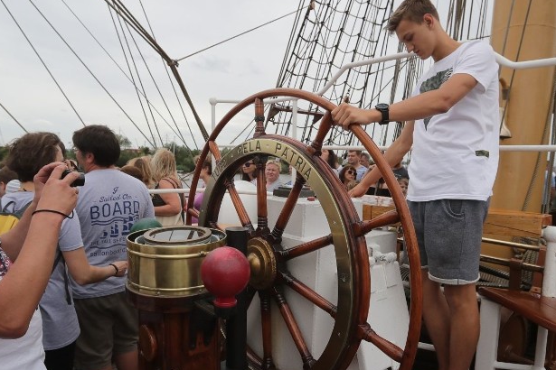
### Measure the spot at (180, 360) to the red ball on binnacle post at (225, 274), straight line.
about 0.40 m

### Which of the red ball on binnacle post and the boy in white graphic t-shirt at (444, 191) is at the front, depth-wise?
the red ball on binnacle post

### Note to self: check how much farther the spot at (277, 253) is from the camera than the spot at (180, 360).
about 0.41 m

### What distance separates the spot at (458, 132) from the camera?
about 1.99 m

### Estimate how far from the lens the spot at (153, 367) is.
about 1.71 m

### I'd like to know the distance between the boy in white graphic t-shirt at (444, 191) and the spot at (458, 132).
about 0.24 m

### What is the distance between the spot at (277, 253) and the spot at (153, 367), measured point to point?
about 0.66 m

